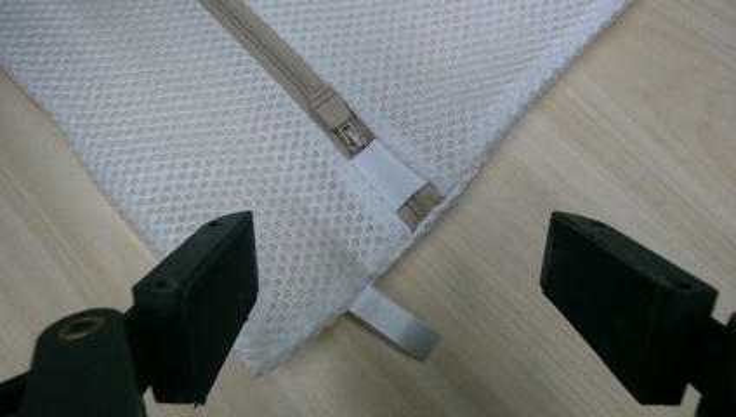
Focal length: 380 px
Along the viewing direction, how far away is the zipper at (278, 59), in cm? 14.9
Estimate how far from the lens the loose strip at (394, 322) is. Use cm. 12.9
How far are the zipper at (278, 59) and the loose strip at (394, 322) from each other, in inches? 4.3
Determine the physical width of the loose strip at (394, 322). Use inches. 0.5
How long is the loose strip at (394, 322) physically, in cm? 3.1
